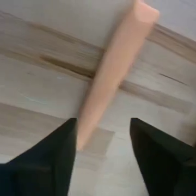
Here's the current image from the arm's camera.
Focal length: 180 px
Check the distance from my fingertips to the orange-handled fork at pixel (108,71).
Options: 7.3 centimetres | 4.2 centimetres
4.2 centimetres
